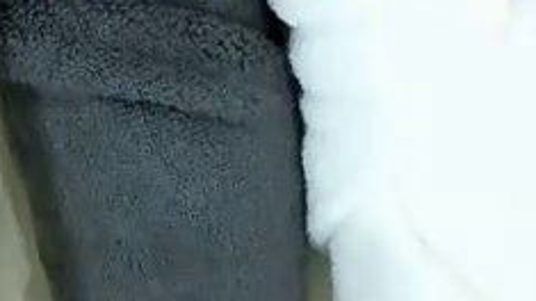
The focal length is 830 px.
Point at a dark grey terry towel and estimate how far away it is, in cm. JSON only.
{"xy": [117, 17], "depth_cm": 17.3}
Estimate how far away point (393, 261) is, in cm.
20.0
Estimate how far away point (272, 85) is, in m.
0.19
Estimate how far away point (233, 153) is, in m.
0.19
